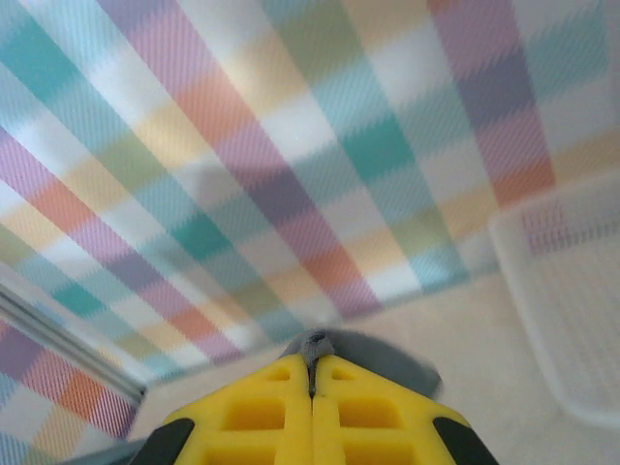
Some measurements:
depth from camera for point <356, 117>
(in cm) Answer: Its depth is about 54.4cm.
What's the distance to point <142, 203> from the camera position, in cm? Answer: Close to 65.1cm.
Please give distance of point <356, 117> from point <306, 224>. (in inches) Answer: 7.9in or so.
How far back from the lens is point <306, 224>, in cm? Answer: Close to 65.9cm.
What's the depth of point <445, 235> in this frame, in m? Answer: It's 0.658m away.
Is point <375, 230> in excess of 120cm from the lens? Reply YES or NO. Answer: NO
